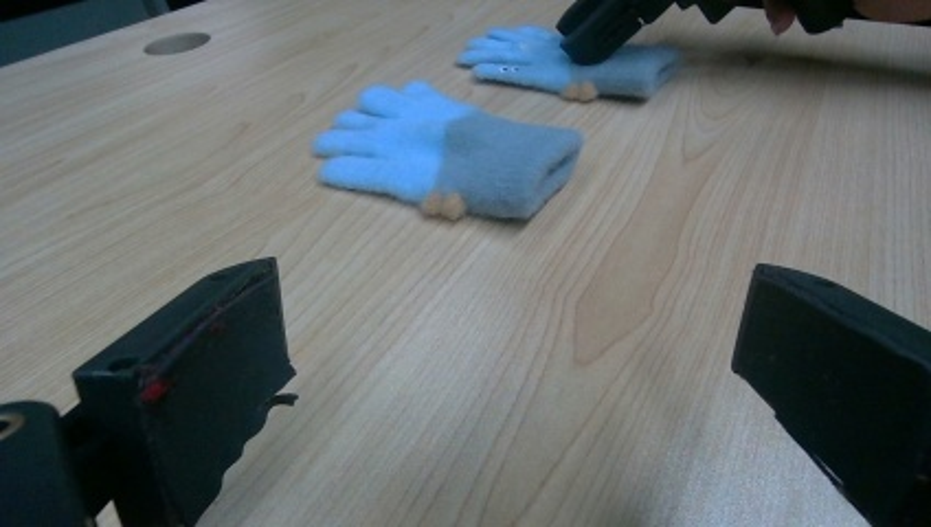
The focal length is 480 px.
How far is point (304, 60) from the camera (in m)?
0.337
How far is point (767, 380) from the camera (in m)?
0.084
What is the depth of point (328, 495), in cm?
11.9
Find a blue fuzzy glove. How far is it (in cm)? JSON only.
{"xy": [519, 58], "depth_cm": 29.8}
